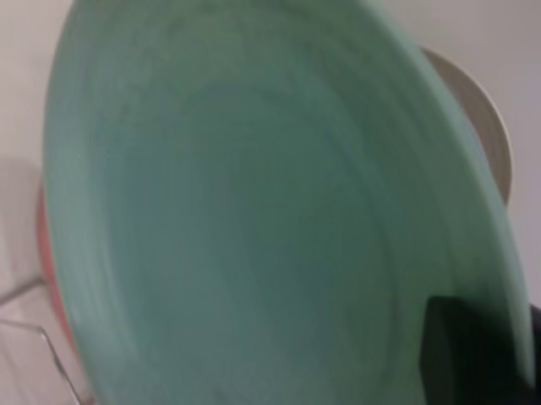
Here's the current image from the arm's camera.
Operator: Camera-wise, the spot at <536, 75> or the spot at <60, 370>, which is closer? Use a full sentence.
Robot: In this photo, of the spot at <536, 75> and the spot at <60, 370>, the one closer to the camera is the spot at <60, 370>.
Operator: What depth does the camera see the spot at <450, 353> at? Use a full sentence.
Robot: The range from the camera to the spot at <450, 353> is 97 millimetres.
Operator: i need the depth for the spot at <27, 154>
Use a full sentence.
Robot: The camera sees the spot at <27, 154> at a depth of 338 millimetres.
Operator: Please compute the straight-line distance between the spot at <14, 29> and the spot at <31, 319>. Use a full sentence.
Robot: Measured point to point, the spot at <14, 29> and the spot at <31, 319> are 193 millimetres apart.
